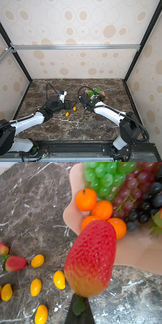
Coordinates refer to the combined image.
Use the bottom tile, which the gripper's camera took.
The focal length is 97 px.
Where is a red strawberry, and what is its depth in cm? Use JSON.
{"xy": [91, 258], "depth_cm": 6.8}
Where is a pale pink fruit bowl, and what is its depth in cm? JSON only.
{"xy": [151, 253], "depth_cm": 15.9}
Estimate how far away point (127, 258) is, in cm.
16.2
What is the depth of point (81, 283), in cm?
6.7
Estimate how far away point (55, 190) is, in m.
0.29
